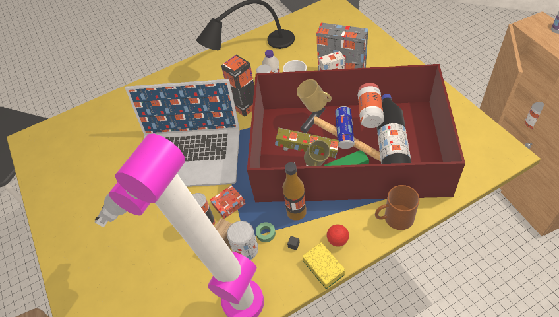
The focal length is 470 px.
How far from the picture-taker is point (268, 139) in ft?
5.272

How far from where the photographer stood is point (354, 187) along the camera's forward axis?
54.16 inches

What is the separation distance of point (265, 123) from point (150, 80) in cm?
53.8

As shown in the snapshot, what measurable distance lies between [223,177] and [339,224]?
1.329ft

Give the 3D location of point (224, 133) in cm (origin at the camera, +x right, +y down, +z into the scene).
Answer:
(-19.2, -8.9, 163.1)

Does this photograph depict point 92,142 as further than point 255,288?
Yes

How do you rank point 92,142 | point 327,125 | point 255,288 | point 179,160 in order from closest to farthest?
point 179,160, point 255,288, point 327,125, point 92,142

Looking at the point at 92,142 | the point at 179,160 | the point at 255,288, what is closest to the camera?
the point at 179,160

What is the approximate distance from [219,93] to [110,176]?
0.466 meters

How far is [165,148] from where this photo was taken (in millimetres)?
824

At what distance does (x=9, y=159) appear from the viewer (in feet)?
7.637

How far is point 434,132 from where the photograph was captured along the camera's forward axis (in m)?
1.554

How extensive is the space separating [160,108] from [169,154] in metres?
0.793

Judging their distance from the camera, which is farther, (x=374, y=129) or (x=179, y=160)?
(x=374, y=129)

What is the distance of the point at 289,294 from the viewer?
4.169ft

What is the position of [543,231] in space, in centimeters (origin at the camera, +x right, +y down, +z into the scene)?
(127.9, 35.3, 226.5)

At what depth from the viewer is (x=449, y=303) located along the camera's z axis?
7.032 feet

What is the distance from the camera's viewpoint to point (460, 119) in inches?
62.23

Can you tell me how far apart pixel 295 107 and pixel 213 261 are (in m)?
0.803

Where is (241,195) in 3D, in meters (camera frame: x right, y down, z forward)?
(-0.120, 0.118, 1.479)

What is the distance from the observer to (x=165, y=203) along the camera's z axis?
0.867 metres

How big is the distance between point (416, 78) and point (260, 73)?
0.522 m
